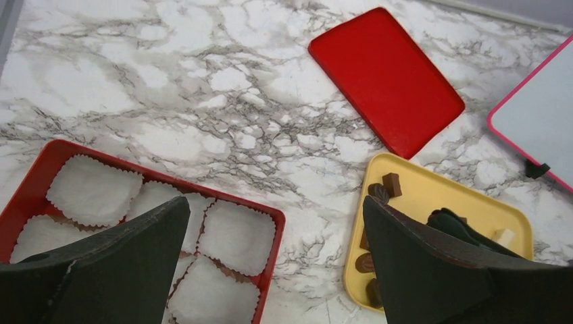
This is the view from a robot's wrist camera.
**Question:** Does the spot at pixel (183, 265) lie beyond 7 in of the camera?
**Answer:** Yes

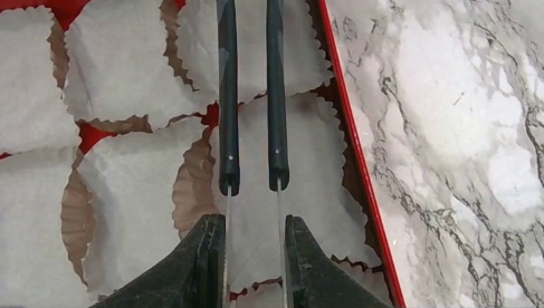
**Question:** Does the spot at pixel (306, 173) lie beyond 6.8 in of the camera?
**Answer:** Yes

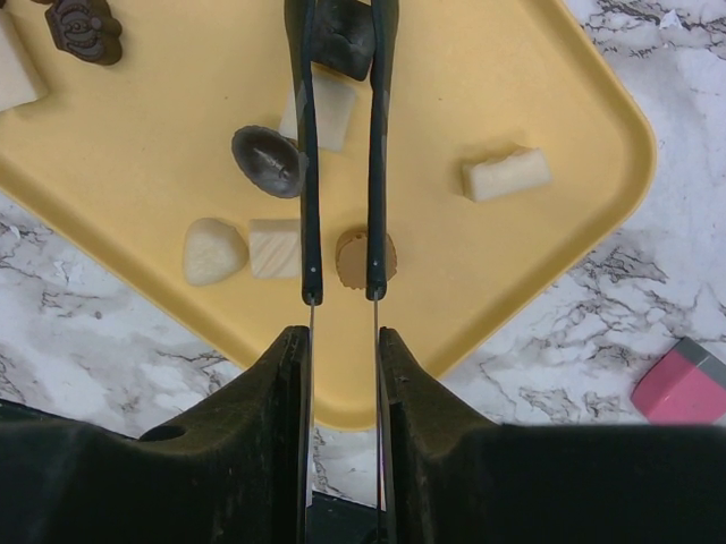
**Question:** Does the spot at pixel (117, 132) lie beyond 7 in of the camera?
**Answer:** Yes

